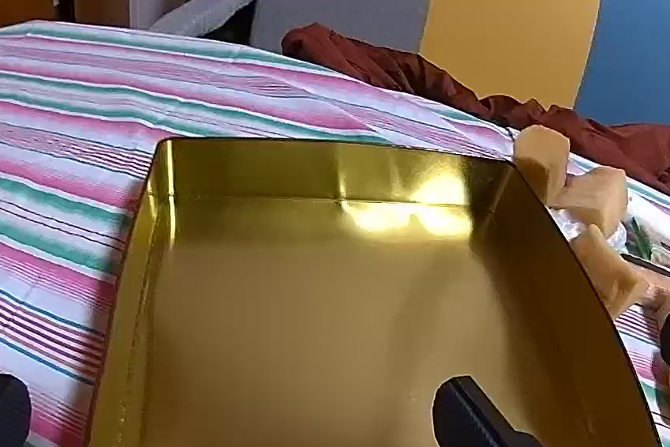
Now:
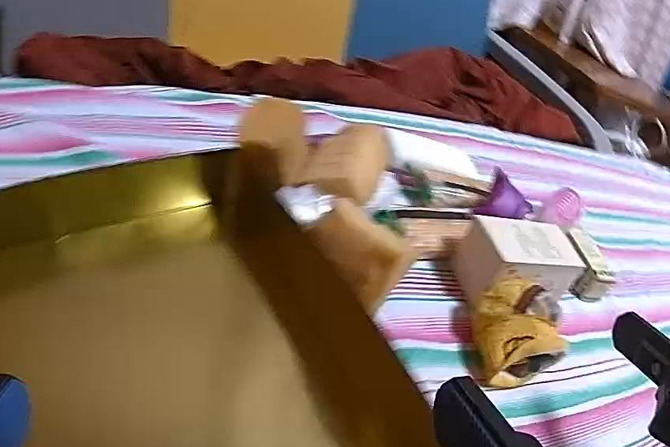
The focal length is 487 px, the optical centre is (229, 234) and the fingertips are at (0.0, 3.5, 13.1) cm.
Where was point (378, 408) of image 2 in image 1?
[593, 412]
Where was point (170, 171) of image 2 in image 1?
[451, 167]
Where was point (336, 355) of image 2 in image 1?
[566, 363]
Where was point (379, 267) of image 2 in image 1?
[618, 290]
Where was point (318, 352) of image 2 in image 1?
[551, 357]
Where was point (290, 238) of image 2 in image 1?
[549, 249]
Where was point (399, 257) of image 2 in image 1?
[634, 285]
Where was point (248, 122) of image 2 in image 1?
[523, 141]
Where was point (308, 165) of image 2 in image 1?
[564, 193]
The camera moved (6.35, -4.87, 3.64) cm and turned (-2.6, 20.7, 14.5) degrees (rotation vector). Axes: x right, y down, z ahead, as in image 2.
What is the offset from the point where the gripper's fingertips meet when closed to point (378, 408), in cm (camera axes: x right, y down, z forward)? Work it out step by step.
Same point in image 1: (593, 412)
Lens distortion: noticeable, but triangulation still works here
Without the rotation = (593, 412) rotated by (2.6, -20.7, -14.5) degrees = (391, 300)
Disparity in y = 300 - 408 = -108 px
Pixels from centre = 300 - 234 = 66 px
Depth = (focal length * move down - pixels from centre * move ahead) / disparity = (487 * (-4.87) - 66 * 3.64) / (-108) = (-2371.69 - 240.24) / (-108) = -2611.93 / (-108) = 24.2 cm
Right of the camera ≈ 8.0 cm
Down from the camera ≈ 9.4 cm
Offset = (right, down, depth) - fingertips = (8.0, 9.4, 24.2) - (0.0, 3.5, 13.1) = (8.0, 5.9, 11.1) cm
Between the fingers? no
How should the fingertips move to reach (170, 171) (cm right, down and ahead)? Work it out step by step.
Same point in image 1: (451, 167)
Lens distortion: too large to triangulate
Depth by eye ≈ 34.1 cm
Right of the camera = (x - centre x) * depth / focal length = (170 - 229) * 34.1 / 487 = -4.1 cm
Down from the camera = (y - centre y) * depth / focal length = (171 - 234) * 34.1 / 487 = -4.4 cm
Offset = (right, down, depth) - fingertips = (-4.1, -4.4, 34.1) - (0.0, 3.5, 13.1) = (-4.1, -7.9, 21.0) cm
Between the fingers? no
